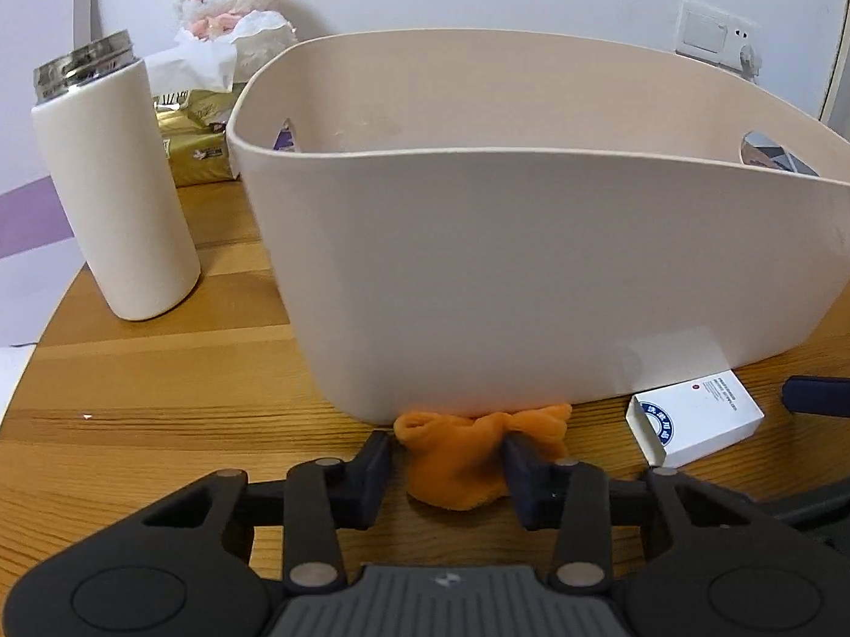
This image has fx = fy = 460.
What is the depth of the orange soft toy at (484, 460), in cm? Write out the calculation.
Physical size ≈ 3.1 cm
Endpoints: (482, 415), (486, 504)
Size in the image = √((486 - 482)² + (504 - 415)²) = 89 px
Depth = focal length × physical size / size in the image = 460 × 3.1 / 89 = 16.0 cm
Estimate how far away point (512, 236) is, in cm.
10.1
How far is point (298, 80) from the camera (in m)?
0.199
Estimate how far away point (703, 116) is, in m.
0.264
